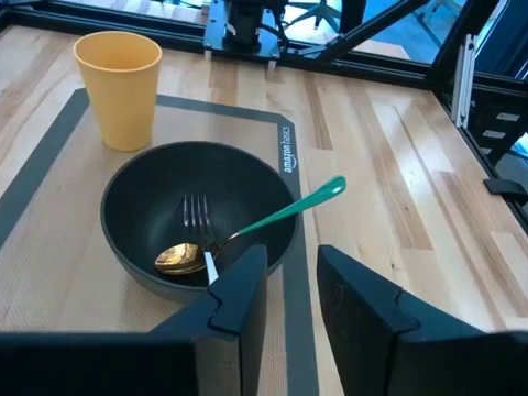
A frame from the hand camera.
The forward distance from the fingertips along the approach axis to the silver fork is 0.22m.
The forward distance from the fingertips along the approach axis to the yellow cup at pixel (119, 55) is 0.31m.
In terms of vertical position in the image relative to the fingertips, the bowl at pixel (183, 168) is further up.
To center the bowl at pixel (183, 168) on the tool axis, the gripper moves 0.09m left and 0.03m down.
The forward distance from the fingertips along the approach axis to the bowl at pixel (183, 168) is 0.23m.
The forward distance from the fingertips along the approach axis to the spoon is 0.17m.
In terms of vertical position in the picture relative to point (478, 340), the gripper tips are further up.
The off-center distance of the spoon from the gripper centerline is 0.08m left.
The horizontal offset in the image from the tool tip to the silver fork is 0.07m left.
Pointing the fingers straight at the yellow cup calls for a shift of 0.16m left and 0.07m up.
